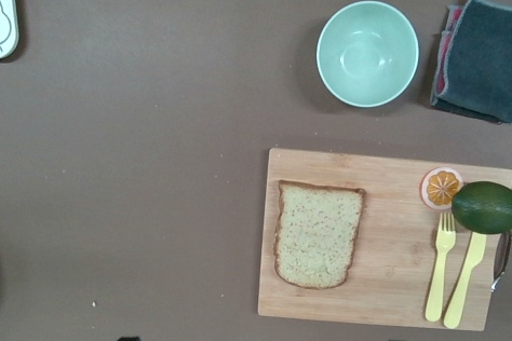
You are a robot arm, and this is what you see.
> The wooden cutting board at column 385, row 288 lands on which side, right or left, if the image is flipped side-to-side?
left
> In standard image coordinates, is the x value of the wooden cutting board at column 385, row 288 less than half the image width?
no
